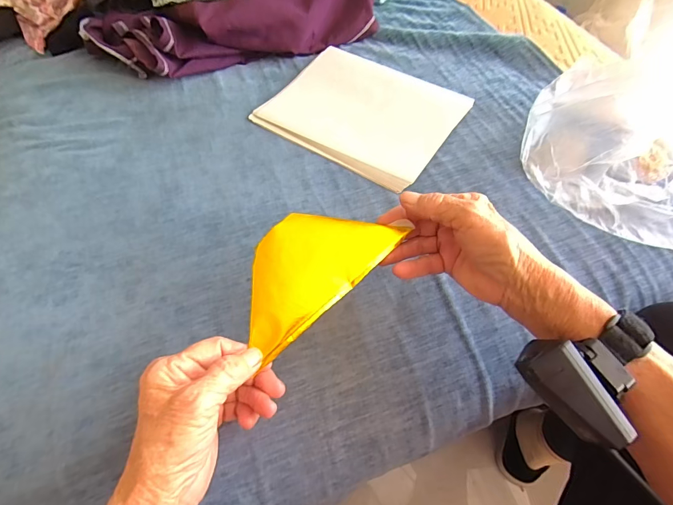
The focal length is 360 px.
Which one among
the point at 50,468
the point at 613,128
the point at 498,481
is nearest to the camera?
the point at 50,468

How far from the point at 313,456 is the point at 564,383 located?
19.7 centimetres

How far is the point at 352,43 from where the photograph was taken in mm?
599

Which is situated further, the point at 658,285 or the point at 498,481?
the point at 498,481

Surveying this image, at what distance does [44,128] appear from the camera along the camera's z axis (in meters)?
0.506

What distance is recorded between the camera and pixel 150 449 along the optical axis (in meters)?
0.219

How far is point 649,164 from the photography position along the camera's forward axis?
0.389 meters

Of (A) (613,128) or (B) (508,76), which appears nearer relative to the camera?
(A) (613,128)

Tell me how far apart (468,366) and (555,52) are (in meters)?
0.527

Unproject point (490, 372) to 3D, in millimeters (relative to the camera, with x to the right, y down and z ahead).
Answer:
(139, 108, 326)

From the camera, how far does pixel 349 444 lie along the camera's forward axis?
0.304 m

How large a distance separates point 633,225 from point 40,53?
0.905m

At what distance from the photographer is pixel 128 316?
360 millimetres

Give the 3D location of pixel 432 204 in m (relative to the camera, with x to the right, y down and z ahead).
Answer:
(0.077, -0.038, 0.287)

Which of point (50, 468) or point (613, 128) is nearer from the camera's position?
point (50, 468)

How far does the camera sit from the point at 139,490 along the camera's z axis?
0.211 m

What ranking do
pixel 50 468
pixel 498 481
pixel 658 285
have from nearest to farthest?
1. pixel 50 468
2. pixel 658 285
3. pixel 498 481

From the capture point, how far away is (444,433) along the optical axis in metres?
0.325

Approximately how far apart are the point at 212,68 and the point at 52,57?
0.294 meters

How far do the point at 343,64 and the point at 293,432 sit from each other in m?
0.514

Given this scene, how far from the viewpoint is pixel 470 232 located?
27.4 cm

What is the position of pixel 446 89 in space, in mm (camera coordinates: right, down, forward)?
(157, -233, 516)

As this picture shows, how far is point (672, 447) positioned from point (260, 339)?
280 mm
